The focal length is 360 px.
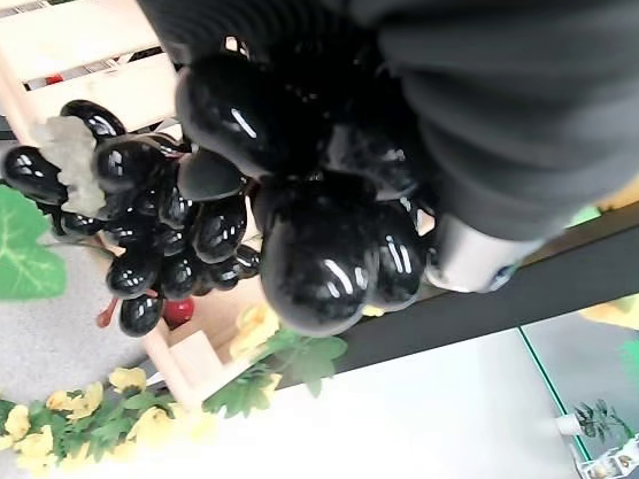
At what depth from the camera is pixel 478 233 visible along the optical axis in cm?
7.6

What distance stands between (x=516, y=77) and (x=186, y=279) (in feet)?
0.487

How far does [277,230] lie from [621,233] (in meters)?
0.145

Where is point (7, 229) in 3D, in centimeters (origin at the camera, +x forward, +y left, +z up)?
(17.1, 14.9, 0.5)

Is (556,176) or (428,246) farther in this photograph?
(428,246)

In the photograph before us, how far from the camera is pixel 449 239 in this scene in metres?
0.083

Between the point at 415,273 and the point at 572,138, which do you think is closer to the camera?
the point at 572,138

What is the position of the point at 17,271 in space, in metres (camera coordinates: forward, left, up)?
(0.177, 0.150, -0.016)

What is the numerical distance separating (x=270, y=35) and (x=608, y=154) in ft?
0.206

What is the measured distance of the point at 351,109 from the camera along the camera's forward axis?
7.7 cm

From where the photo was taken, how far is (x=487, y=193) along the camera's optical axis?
6.5cm

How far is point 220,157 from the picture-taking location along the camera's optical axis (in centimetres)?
9.7

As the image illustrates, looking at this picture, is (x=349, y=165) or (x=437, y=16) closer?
(x=437, y=16)

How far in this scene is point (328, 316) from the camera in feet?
0.244

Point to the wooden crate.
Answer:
[71, 48]

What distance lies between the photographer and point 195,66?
8.0cm

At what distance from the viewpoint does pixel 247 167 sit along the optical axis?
0.276 ft
